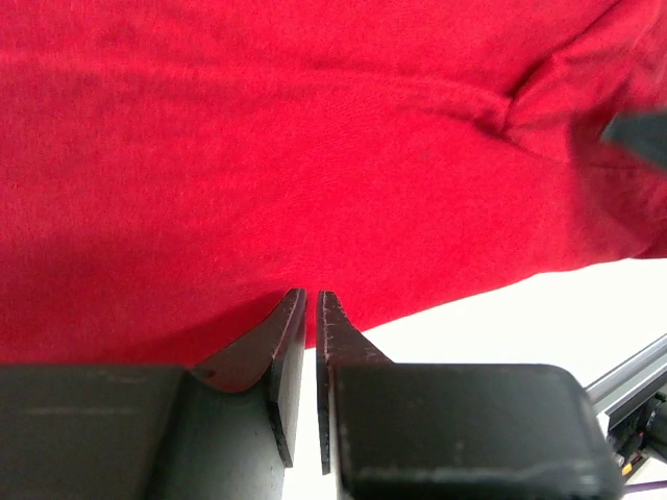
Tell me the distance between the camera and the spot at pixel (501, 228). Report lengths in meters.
0.220
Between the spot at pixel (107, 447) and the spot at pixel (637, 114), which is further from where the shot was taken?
spot at pixel (637, 114)
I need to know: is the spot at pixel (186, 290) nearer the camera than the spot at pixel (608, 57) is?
Yes
